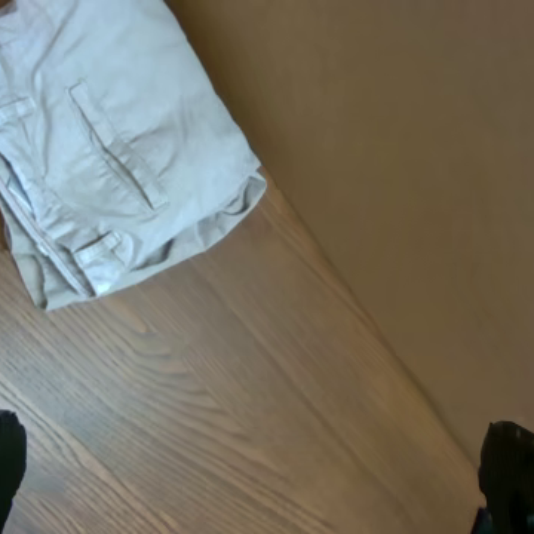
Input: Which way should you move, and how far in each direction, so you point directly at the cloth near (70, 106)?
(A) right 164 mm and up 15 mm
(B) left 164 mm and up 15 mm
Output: B
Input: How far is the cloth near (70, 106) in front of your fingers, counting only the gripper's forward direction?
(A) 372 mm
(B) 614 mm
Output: A
